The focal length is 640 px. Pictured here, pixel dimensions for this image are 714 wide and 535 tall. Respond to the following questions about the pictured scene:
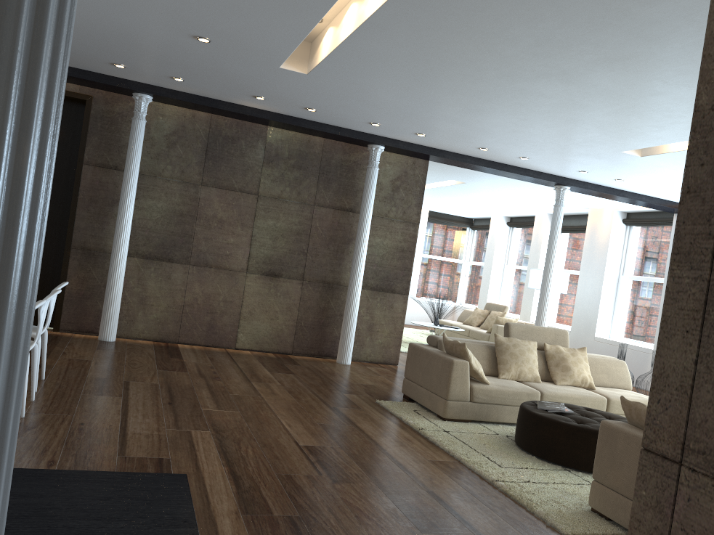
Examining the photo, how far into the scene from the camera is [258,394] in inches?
232

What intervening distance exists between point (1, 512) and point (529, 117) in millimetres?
6429

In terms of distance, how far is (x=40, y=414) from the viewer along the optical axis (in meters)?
4.30

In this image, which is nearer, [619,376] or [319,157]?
[619,376]

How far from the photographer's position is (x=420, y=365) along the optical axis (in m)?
6.44

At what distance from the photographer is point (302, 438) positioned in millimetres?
4680

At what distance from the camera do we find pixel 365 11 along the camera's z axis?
178 inches

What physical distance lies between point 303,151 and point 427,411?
3.92 metres

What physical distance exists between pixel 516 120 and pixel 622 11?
2761mm

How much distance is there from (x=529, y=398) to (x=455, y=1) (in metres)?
3.73

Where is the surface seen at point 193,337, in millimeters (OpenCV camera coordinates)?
(-2054, 886, 8079)

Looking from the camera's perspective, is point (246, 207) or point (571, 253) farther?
point (571, 253)

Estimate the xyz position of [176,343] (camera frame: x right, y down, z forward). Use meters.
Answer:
(-2.25, 0.95, 8.03)

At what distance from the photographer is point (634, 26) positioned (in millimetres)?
3943

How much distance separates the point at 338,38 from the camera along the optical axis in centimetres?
511

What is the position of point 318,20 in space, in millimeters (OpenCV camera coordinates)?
(-276, -1768, 4623)

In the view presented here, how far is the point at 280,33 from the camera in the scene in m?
5.02

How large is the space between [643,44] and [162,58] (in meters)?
4.28

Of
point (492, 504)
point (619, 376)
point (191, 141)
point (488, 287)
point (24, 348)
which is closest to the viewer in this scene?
point (24, 348)

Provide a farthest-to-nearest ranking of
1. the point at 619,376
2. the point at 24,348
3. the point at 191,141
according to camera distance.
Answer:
the point at 191,141, the point at 619,376, the point at 24,348

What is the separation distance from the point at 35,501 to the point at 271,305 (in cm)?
758

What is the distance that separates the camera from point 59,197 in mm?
7721
